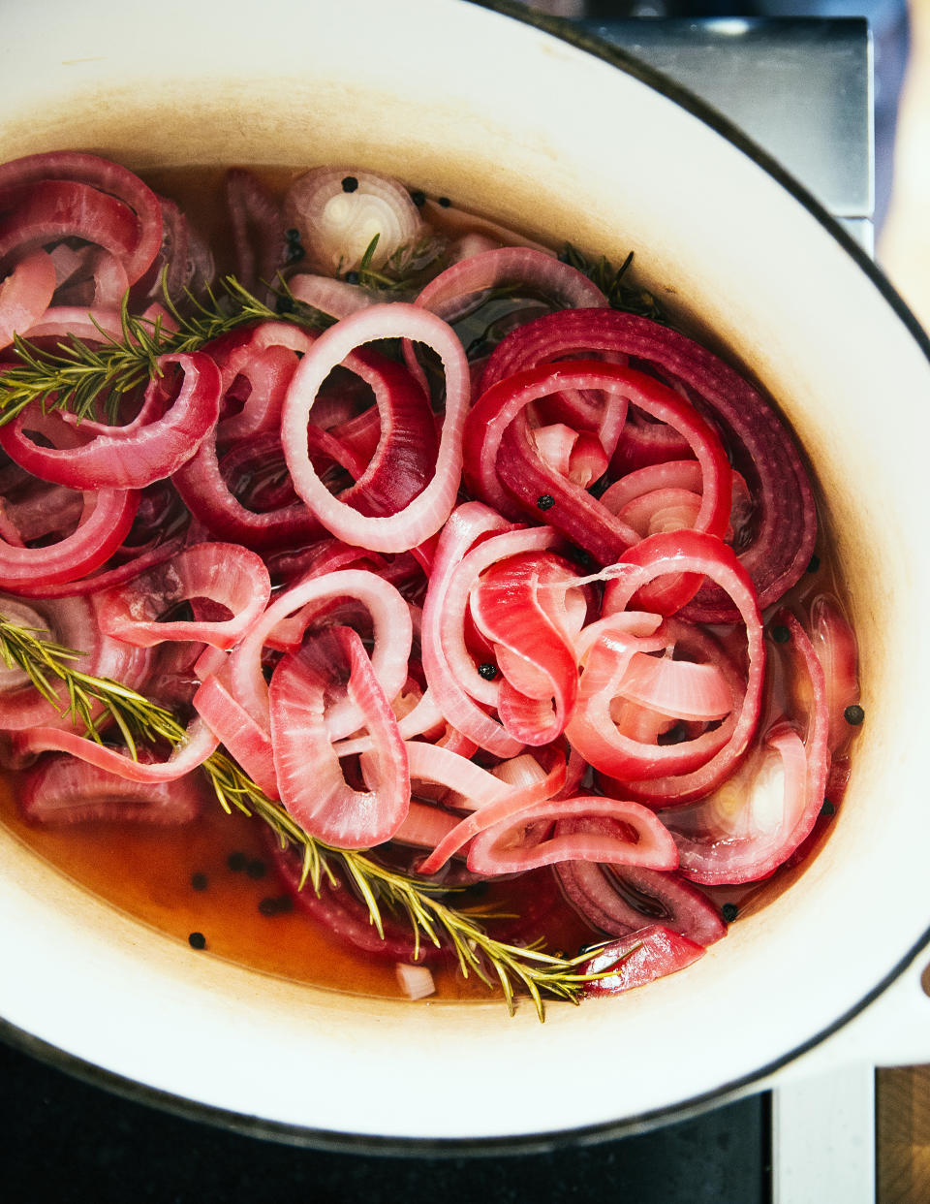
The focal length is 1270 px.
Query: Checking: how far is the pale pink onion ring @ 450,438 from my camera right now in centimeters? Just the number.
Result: 29.0
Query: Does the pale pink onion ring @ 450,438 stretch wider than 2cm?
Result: yes
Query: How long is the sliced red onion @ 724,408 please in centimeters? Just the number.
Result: 7.9
